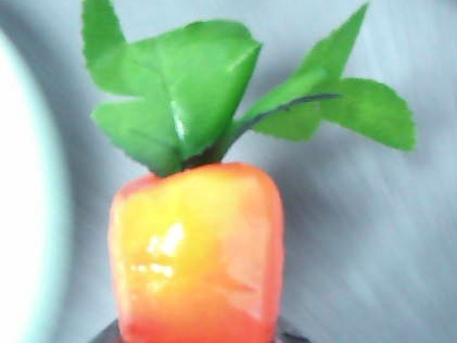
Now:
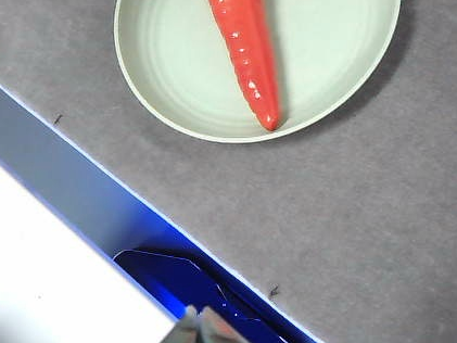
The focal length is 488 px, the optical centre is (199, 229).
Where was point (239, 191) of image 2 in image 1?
out of view
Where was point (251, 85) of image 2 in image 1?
out of view
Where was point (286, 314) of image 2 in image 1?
out of view
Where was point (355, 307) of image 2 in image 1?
out of view
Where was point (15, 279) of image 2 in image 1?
out of view
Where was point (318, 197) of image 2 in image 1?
out of view
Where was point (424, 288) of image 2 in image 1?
out of view
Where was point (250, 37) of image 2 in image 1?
out of view
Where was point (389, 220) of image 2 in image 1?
out of view
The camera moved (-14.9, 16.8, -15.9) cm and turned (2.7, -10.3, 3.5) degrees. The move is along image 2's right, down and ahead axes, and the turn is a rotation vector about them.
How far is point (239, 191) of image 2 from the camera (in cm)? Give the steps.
Same point in image 1: out of view, so can't triangulate
Depth by eye ≈ 34.6 cm
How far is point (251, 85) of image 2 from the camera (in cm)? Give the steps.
Same point in image 1: out of view, so can't triangulate
Depth by eye ≈ 32.7 cm
